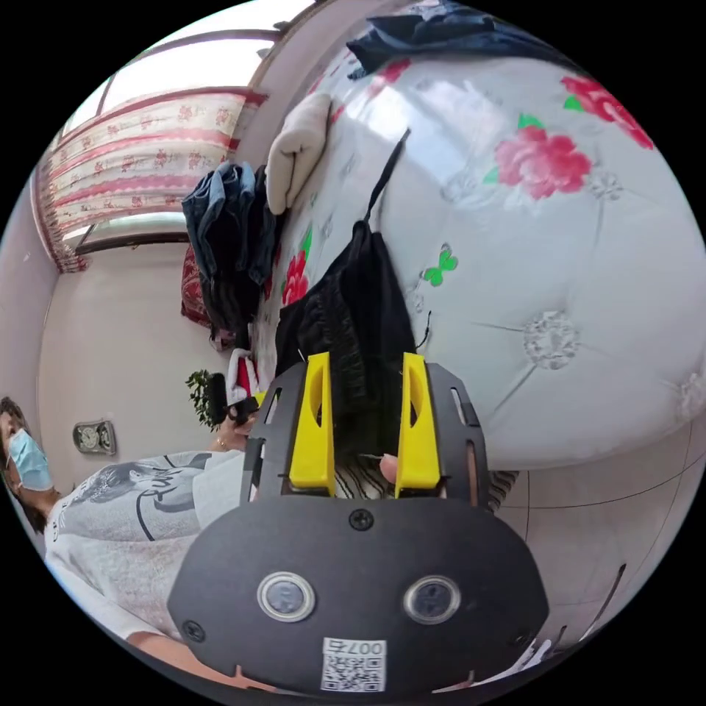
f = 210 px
the spot at 282,228 range from camera: 614 mm.
the spot at 198,297 z-depth: 1337 mm.
deeper of the spot at 391,259 and the spot at 198,386: The spot at 198,386.
